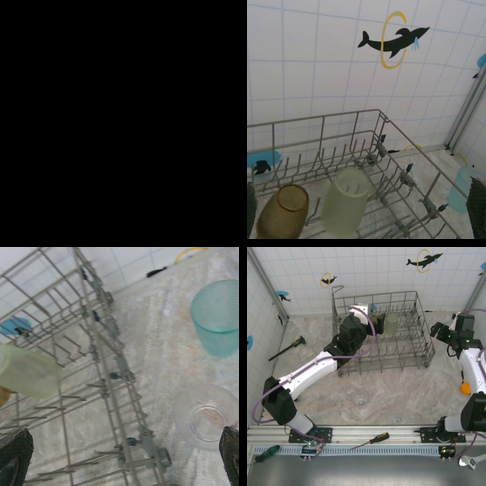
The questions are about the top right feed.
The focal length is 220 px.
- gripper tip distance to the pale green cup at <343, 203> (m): 0.26
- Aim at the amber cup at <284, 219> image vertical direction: down
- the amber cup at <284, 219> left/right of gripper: left
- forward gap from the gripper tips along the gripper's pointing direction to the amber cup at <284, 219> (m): 0.13
